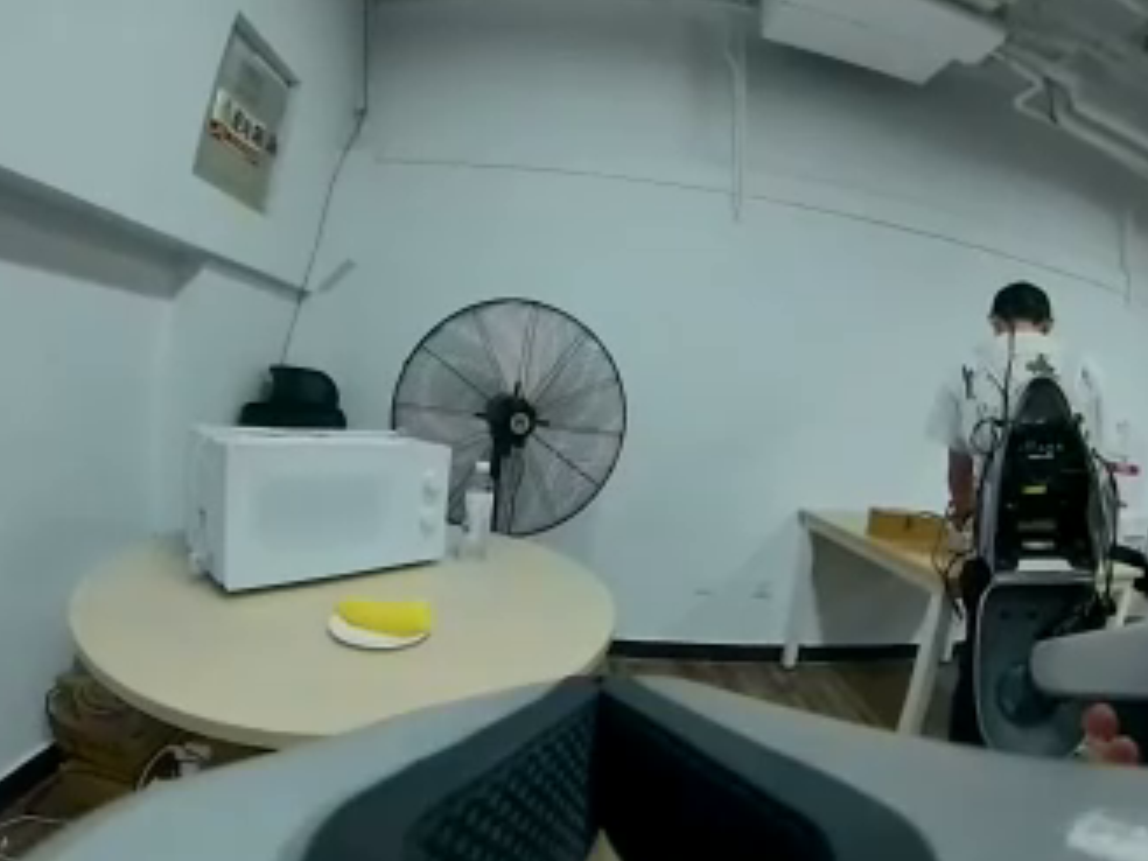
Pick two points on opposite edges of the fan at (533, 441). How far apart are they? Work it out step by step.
Real size: about 77.4 cm
Edges: (456, 316), (577, 513)
Size in the image = sqrt((577 - 456)^2 + (513 - 316)^2) = 231 px
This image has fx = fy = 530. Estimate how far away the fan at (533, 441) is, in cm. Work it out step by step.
Distance from the camera = focal length * real size / size in the image = 530 * 77.4 / 231 = 177.6 cm
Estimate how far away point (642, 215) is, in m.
2.222
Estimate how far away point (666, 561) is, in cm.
229.2
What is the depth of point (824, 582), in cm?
230.9
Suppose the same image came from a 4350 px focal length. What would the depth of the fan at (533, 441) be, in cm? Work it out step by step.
Distance from the camera = focal length * real size / size in the image = 4350 * 77.4 / 231 = 1457.5 cm
